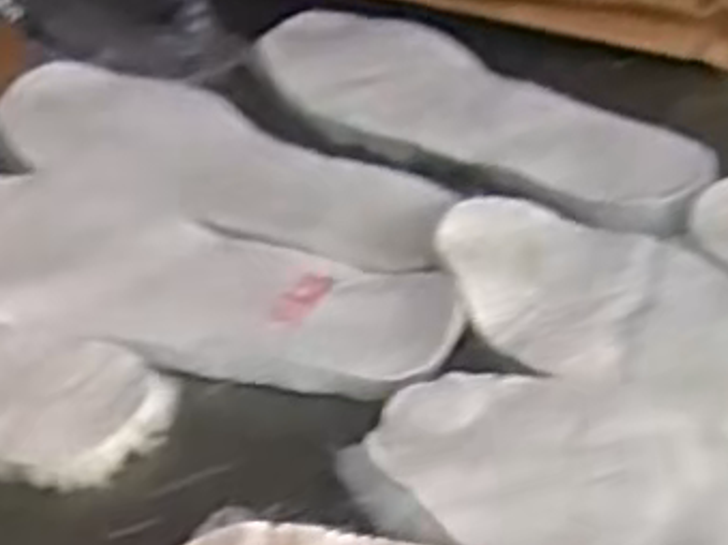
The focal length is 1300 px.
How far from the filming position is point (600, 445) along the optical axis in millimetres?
415

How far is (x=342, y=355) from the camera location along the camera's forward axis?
480 mm

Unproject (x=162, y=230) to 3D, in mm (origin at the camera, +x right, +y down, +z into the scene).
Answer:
(-83, -17, 545)

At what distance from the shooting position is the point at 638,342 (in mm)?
459

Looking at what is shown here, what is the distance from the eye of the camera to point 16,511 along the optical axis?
44.6 centimetres

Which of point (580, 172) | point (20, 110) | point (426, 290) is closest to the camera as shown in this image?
point (426, 290)

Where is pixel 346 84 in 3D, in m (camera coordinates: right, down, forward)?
(-0.008, -0.092, 0.653)

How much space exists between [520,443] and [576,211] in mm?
142

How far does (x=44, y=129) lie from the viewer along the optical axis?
649 millimetres

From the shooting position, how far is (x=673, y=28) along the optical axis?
0.659 m

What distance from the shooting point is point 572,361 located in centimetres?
45.4

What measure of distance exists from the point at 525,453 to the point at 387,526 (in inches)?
2.11

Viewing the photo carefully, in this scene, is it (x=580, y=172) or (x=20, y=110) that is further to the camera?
(x=20, y=110)

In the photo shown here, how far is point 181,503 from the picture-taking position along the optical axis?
0.442 metres

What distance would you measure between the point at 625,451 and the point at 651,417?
1.8 cm

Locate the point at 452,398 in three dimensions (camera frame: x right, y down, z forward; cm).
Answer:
(3.0, 4.3, 44.7)

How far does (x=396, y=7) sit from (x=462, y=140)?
0.125 meters

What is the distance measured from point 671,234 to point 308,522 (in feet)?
0.667

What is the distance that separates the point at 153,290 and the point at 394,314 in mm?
98

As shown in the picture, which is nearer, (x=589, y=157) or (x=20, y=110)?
(x=589, y=157)

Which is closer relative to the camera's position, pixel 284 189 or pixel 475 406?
pixel 475 406

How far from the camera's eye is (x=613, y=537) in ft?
1.249

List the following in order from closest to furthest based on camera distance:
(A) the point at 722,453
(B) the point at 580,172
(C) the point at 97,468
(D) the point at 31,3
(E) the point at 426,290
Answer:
1. (A) the point at 722,453
2. (C) the point at 97,468
3. (E) the point at 426,290
4. (B) the point at 580,172
5. (D) the point at 31,3
